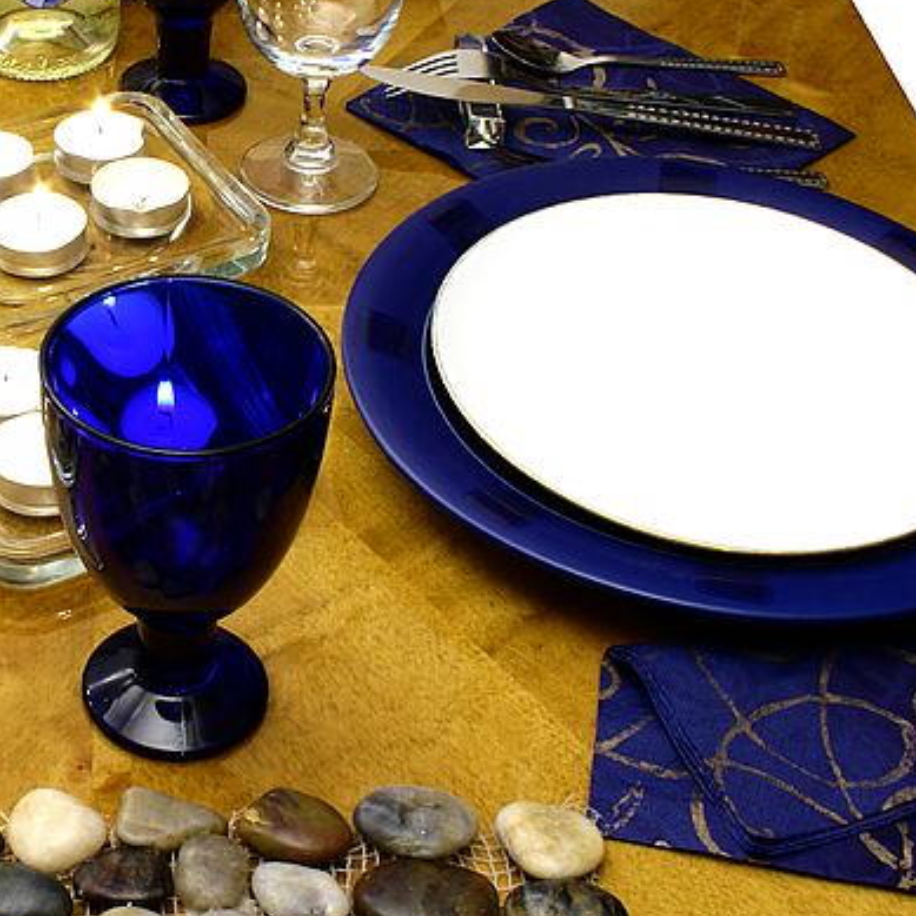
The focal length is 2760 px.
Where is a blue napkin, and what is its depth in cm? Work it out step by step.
Pixel: (573, 125)
Edges: (352, 102), (851, 135)
Span in pixels = sqrt((851 - 352)**2 + (135 - 102)**2) = 500 px
True span ~ 24.0 cm
Depth = focal length * true span / span in pixels = 2760 * 24.0 / 500 = 132.5 cm
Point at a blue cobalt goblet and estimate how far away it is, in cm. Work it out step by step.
Pixel: (184, 488)
Edges: (170, 757), (189, 276)
Span in pixels = sqrt((189 - 170)**2 + (757 - 276)**2) = 481 px
True span ~ 17.0 cm
Depth = focal length * true span / span in pixels = 2760 * 17.0 / 481 = 97.5 cm
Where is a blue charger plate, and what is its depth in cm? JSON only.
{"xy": [688, 568], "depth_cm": 102.6}
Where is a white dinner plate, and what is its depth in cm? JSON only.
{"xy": [719, 373], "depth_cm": 111.5}
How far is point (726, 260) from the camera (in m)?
1.176
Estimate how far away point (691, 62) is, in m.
1.354
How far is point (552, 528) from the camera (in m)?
1.040
